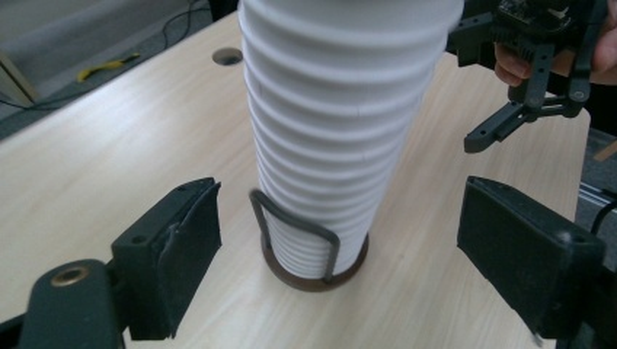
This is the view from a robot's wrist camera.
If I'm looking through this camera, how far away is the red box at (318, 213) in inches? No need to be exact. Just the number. not in view
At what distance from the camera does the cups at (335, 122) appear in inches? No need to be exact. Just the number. 5
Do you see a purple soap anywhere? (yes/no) no
